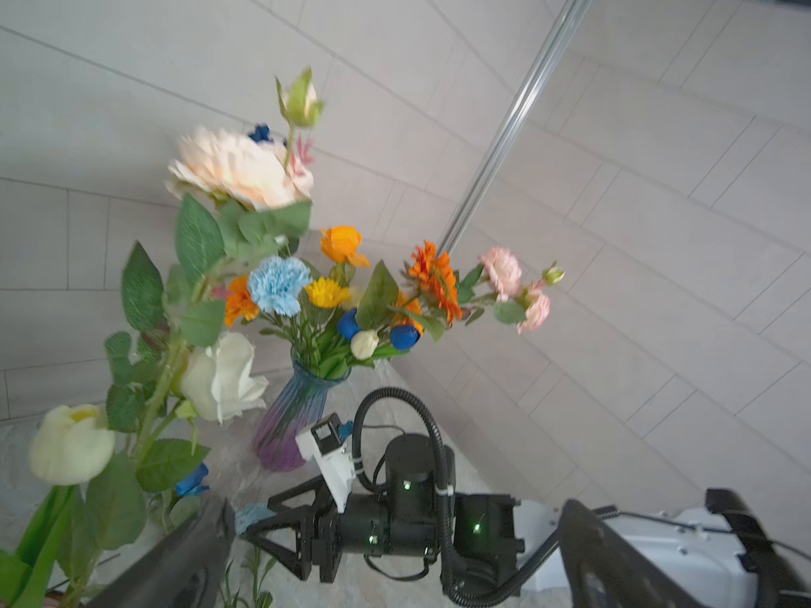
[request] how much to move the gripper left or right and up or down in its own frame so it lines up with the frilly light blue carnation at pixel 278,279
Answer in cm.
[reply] It's 13.2 centimeters to the left and 5.1 centimeters down.
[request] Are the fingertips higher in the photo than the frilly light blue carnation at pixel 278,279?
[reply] No.
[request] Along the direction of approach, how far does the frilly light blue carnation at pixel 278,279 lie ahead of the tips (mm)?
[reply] 288 millimeters.
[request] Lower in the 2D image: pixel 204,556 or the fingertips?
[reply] Pixel 204,556 is lower in the 2D image.
